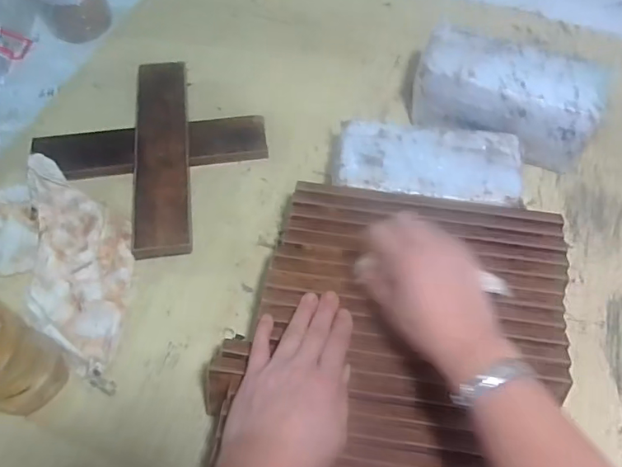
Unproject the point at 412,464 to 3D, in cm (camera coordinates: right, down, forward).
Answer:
(8.2, 18.5, 41.2)

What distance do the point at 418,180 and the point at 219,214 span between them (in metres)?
0.228

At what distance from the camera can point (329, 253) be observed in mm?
500

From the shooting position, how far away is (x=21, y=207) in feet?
1.854

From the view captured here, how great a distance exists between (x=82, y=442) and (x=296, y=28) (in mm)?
612

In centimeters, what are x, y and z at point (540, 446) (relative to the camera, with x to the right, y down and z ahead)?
(13.6, 12.6, 30.2)

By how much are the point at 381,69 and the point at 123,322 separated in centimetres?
48.1

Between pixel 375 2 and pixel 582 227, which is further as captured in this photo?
pixel 375 2

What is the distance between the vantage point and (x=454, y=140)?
574 millimetres

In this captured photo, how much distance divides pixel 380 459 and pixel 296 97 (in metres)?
0.469

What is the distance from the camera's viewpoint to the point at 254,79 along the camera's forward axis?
0.704 meters

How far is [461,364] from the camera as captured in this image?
36.1cm

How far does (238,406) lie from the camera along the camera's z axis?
1.342 feet

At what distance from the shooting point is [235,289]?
545mm

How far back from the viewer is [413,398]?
43.6 cm

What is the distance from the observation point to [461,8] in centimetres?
81.3

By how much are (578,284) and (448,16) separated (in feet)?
1.530

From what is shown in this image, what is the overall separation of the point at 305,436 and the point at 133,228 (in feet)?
0.981

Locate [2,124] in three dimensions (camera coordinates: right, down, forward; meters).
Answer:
(-0.399, -0.142, 0.664)

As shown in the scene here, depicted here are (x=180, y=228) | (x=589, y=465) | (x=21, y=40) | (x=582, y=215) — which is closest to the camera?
(x=589, y=465)

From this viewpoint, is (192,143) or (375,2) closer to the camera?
(192,143)

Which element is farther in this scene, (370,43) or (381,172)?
(370,43)

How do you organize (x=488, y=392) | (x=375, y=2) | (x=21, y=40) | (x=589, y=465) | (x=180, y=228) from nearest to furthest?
(x=589, y=465) < (x=488, y=392) < (x=180, y=228) < (x=21, y=40) < (x=375, y=2)
